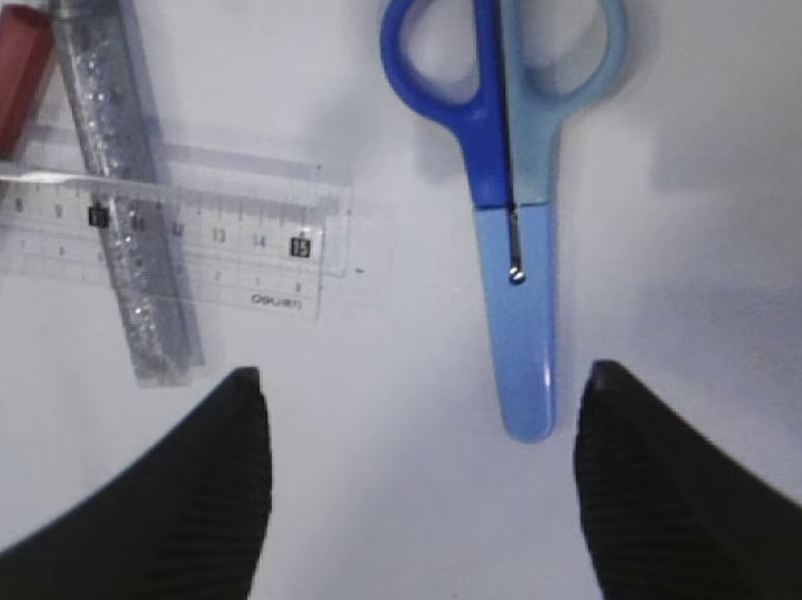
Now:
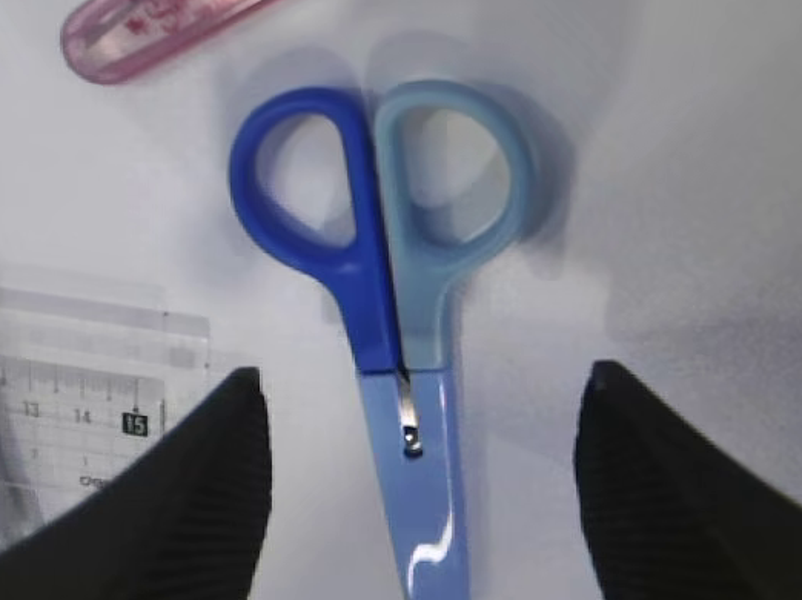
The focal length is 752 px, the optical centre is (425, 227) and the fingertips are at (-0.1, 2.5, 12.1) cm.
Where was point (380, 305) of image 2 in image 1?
[497, 149]
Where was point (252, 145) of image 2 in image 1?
[401, 11]
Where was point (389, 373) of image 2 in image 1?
[501, 208]
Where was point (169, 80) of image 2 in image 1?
out of view
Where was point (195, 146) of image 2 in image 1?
[355, 15]
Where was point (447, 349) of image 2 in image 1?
[550, 186]
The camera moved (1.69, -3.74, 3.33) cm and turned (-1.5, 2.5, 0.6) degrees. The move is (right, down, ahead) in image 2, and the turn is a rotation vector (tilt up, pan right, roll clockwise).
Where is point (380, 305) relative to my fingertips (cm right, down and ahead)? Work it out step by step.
In image 1: (497, 149)
Lens distortion: small
Corrected for the turn = (497, 149) rotated by (1.5, -2.5, -0.6) degrees = (463, 129)
Parallax in y = 129 − 305 = -176 px
Pixels from centre = 129 − 227 = -98 px
Depth = (focal length × move down − pixels from centre × move ahead) / parallax = (752 × (-3.74) − (-98) × 3.33) / (-176) = (-2812.48 − (-326.34)) / (-176) = -2486.14 / (-176) = 14.1 cm
Right of the camera = (x − centre x) × depth / focal length = (380 − 425) × 14.1 / 752 = -0.8 cm
Down from the camera = (y − centre y) × depth / focal length = (305 − 227) × 14.1 / 752 = 1.5 cm
Offset = (right, down, depth) − fingertips = (-0.8, 1.5, 14.1) − (-0.1, 2.5, 12.1) = (-0.7, -1.0, 2.0) cm
Would the fingertips close on that exact spot? no
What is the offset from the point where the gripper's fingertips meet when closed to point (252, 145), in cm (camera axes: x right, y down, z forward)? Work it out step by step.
In image 1: (401, 11)
Lens distortion: small
Corrected for the turn = (401, 11) rotated by (1.5, -2.5, -0.6) degrees = (365, -11)
Parallax in y = -11 − 145 = -156 px
Pixels from centre = -11 − 227 = -238 px
Depth = (focal length × move down − pixels from centre × move ahead) / parallax = (752 × (-3.74) − (-238) × 3.33) / (-156) = (-2812.48 − (-792.54)) / (-156) = -2019.94 / (-156) = 12.9 cm
Right of the camera = (x − centre x) × depth / focal length = (252 − 425) × 12.9 / 752 = -3.0 cm
Down from the camera = (y − centre y) × depth / focal length = (145 − 227) × 12.9 / 752 = -1.4 cm
Offset = (right, down, depth) − fingertips = (-3.0, -1.4, 12.9) − (-0.1, 2.5, 12.1) = (-2.9, -3.9, 0.8) cm
Would the fingertips close on that exact spot? no
